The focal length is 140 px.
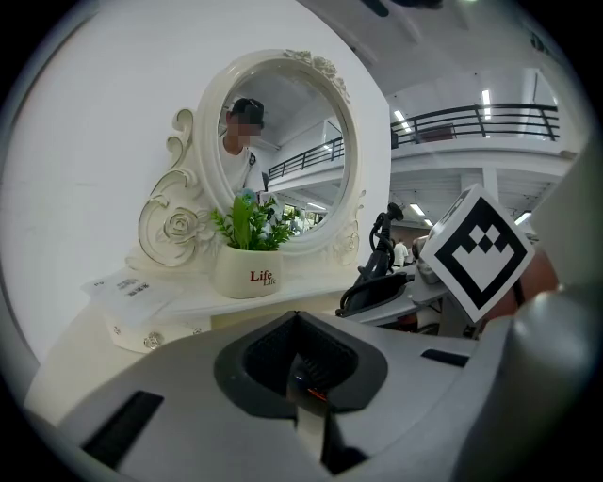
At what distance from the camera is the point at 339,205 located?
481 mm

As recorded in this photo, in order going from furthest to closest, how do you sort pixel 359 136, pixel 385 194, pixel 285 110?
pixel 385 194
pixel 359 136
pixel 285 110

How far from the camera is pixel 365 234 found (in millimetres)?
591

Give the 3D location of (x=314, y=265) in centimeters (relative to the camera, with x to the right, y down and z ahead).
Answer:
(5.1, 7.8, 43.7)

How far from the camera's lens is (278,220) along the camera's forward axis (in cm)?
25.8

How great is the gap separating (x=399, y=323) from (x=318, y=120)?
594 mm

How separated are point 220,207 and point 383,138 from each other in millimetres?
936

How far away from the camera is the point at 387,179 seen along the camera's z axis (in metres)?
0.717

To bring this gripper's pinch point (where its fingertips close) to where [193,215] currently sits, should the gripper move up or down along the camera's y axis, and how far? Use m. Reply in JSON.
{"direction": "up", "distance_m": 0.103}

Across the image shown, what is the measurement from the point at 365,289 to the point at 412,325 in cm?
6.7

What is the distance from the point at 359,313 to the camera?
116mm

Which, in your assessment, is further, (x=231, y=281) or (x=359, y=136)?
(x=359, y=136)

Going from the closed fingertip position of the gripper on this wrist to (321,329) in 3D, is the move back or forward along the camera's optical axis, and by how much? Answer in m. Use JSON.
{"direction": "back", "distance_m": 0.035}

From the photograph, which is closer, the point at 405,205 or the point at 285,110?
the point at 285,110

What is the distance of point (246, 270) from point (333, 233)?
327mm

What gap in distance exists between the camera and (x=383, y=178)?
26.45 inches

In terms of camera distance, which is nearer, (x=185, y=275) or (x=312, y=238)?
(x=185, y=275)

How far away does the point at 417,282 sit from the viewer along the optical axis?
92 mm

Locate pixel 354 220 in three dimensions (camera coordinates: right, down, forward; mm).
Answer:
(221, -79, 525)

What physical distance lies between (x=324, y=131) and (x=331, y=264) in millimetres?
495

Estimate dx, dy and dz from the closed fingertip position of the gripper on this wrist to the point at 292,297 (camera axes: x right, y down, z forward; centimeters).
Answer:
(-1.8, 5.6, 15.4)

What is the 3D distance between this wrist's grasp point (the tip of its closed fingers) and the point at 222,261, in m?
0.164

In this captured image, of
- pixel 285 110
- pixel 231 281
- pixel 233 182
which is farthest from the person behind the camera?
pixel 285 110

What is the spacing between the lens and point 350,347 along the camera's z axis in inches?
2.16

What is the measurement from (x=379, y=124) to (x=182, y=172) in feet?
3.106

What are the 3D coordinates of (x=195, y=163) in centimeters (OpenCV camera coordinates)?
(-19.4, -14.8, 21.4)

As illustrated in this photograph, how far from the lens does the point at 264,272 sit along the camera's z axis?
22.6 centimetres
